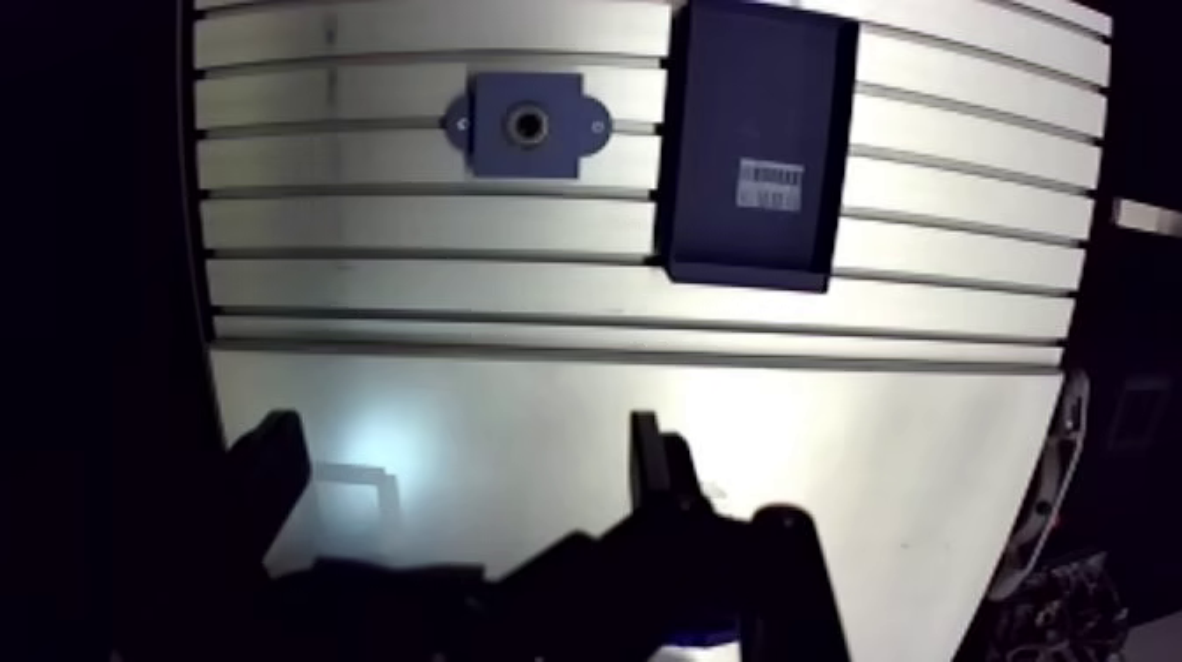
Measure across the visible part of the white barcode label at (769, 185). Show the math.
True size ≈ 3.5 cm
Endpoints: (767, 208), (772, 162)
Size in pixels = √((772 − 767)² + (208 − 162)²) = 46 px
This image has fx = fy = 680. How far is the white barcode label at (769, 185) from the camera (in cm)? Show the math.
Depth = focal length × true size / size in pixels = 680 × 3.5 / 46 = 51.7 cm
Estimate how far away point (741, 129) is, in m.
0.468
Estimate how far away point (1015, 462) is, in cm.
57.3
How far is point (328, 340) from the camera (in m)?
0.527
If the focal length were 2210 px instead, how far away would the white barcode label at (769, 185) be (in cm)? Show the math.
Depth = focal length × true size / size in pixels = 2210 × 3.5 / 46 = 168.2 cm
